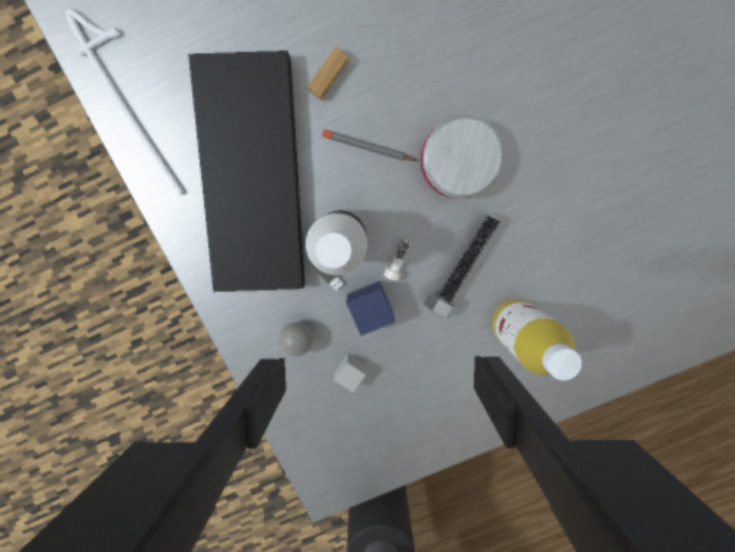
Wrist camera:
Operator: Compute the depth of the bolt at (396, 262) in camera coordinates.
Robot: about 19.3 in
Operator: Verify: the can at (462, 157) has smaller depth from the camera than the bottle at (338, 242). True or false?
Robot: false
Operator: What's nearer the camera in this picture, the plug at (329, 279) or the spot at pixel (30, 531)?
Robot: the plug at (329, 279)
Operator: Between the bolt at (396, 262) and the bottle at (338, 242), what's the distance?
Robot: about 5.5 in
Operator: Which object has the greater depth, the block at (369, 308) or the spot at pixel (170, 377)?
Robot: the spot at pixel (170, 377)
